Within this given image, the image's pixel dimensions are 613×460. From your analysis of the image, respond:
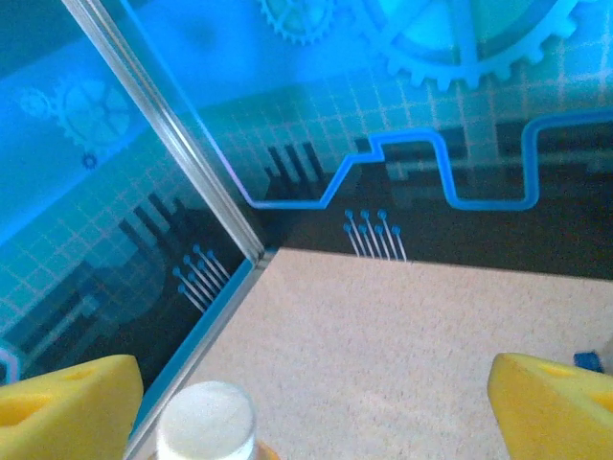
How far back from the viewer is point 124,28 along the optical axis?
0.686 metres

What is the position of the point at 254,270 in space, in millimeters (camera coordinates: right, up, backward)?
(-141, -96, -986)

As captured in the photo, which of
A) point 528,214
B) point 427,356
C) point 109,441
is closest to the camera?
point 109,441

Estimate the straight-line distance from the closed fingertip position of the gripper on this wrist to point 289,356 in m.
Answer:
0.657

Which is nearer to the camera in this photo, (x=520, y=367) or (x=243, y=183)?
(x=520, y=367)

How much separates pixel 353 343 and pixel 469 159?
0.369 m

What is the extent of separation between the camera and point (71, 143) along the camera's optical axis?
670mm

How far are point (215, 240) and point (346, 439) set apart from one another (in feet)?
1.836

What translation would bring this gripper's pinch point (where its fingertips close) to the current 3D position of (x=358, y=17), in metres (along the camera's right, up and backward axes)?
(0.064, 0.313, -0.386)

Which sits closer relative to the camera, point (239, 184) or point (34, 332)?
point (34, 332)

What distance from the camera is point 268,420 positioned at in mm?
636

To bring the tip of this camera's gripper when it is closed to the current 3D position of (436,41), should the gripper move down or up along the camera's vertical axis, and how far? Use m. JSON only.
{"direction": "up", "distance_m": 0.270}

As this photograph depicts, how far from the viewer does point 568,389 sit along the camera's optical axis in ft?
0.229

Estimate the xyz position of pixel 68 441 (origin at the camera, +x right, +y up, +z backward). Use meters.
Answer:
(-0.044, -0.038, -0.067)

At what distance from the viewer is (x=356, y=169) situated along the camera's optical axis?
66.5 centimetres

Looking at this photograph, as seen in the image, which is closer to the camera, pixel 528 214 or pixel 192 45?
pixel 528 214

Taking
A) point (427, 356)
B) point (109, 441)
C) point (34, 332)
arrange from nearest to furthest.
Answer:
point (109, 441)
point (427, 356)
point (34, 332)

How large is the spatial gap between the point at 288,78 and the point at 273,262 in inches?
18.88

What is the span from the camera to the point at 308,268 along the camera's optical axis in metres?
0.878

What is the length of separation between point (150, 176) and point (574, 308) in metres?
0.809

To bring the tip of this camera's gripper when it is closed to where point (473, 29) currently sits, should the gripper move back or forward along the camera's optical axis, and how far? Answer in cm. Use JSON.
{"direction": "forward", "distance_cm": 33.5}

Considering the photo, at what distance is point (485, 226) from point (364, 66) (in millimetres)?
322

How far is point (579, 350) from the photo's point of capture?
1.707ft

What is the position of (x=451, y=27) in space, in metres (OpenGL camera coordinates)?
(0.169, 0.243, -0.437)

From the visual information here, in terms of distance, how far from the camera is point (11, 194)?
1.993ft

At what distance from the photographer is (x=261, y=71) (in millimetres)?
613

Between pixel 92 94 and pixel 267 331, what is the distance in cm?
57.0
